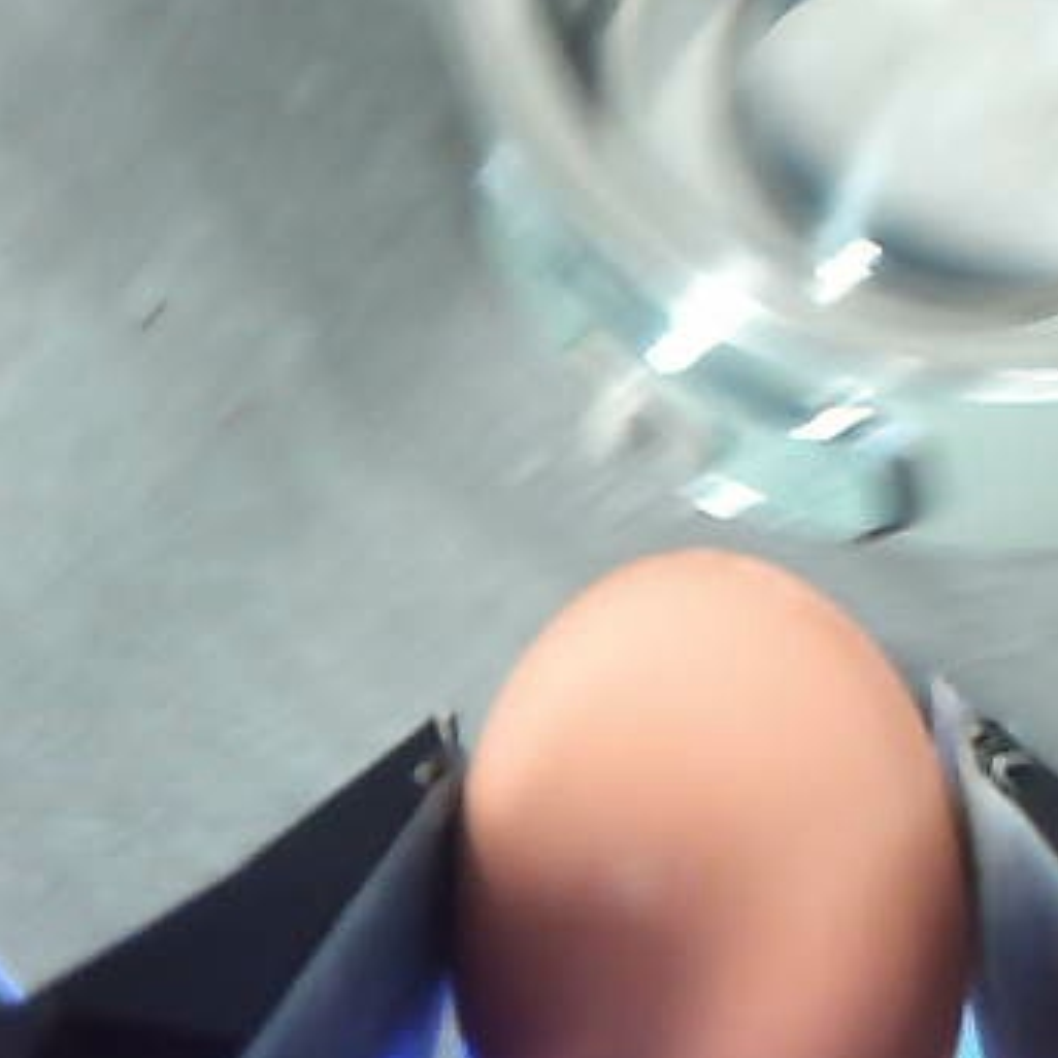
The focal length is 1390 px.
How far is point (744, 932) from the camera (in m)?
0.105
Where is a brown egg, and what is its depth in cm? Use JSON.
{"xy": [719, 889], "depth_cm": 10.5}
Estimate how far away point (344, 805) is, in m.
0.107
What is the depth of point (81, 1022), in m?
0.067
